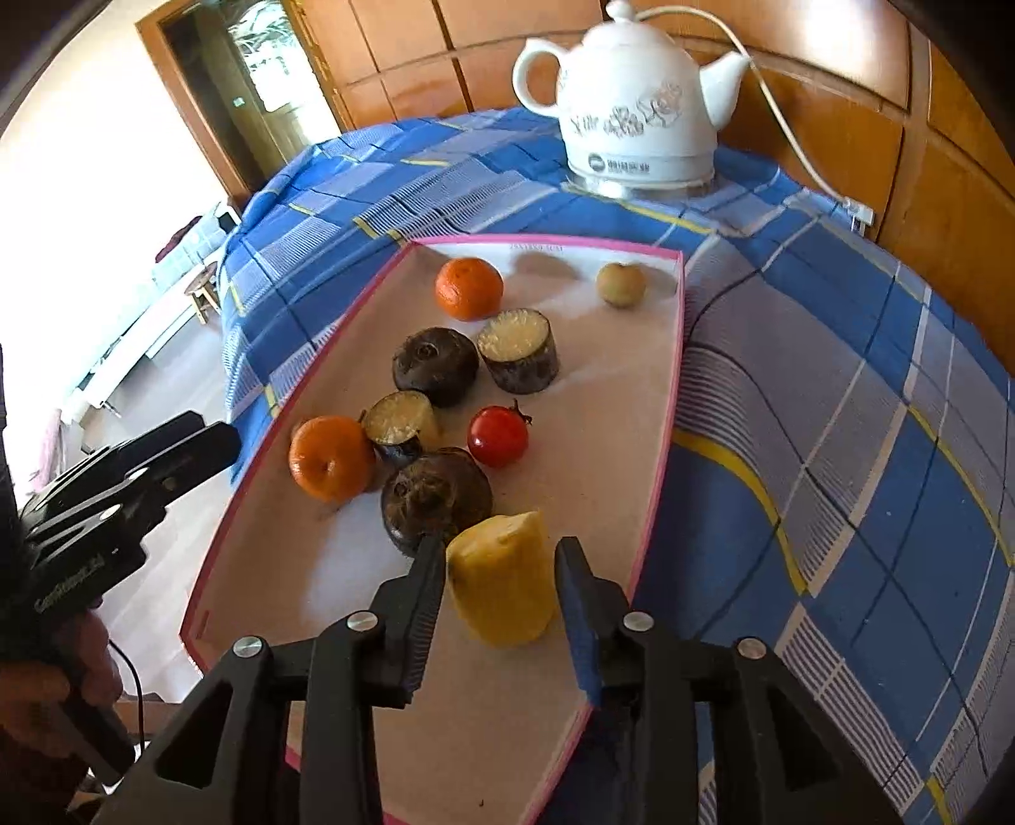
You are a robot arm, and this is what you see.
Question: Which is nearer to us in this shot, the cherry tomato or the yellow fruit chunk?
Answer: yellow fruit chunk

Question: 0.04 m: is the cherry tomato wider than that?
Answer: no

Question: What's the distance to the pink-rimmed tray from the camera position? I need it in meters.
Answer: 0.166

